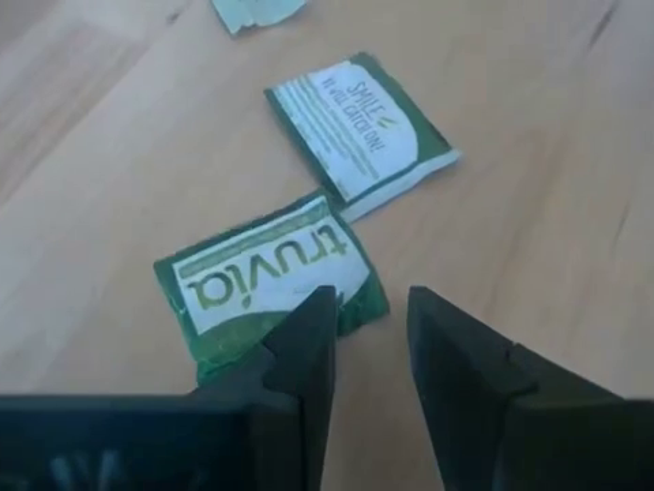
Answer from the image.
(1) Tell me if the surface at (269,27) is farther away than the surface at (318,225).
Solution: yep
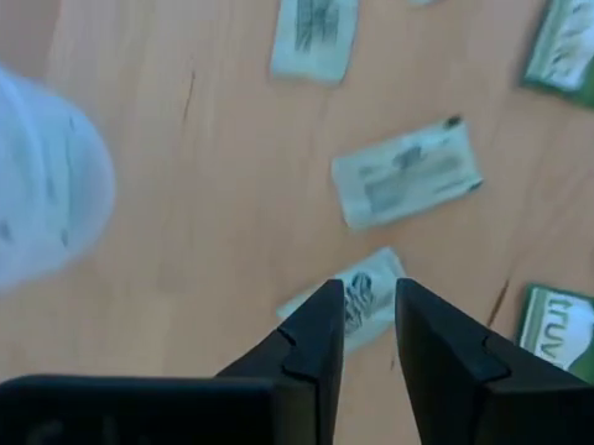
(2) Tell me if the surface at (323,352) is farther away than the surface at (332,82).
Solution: nope
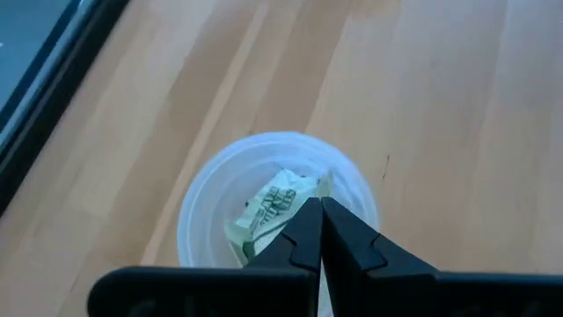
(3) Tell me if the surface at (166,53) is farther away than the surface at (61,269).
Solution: yep
